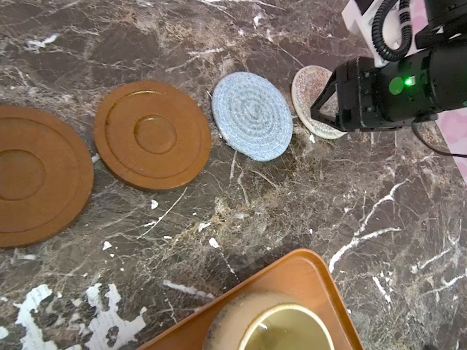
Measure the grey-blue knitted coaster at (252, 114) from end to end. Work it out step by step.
Actual span ~ 10.9 cm
Edge pixels: (227, 76), (277, 156)
Span in pixels = sqrt((277 - 227)**2 + (156 - 76)**2) = 94 px
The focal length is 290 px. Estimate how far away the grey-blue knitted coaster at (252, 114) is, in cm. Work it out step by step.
Distance = focal length * actual span / span in pixels = 290 * 10.9 / 94 = 33.6 cm
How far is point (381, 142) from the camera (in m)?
0.460
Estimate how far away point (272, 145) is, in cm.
35.6
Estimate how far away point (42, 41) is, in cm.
27.5
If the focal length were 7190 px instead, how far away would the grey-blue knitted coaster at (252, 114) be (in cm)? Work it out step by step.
Distance = focal length * actual span / span in pixels = 7190 * 10.9 / 94 = 833.7 cm
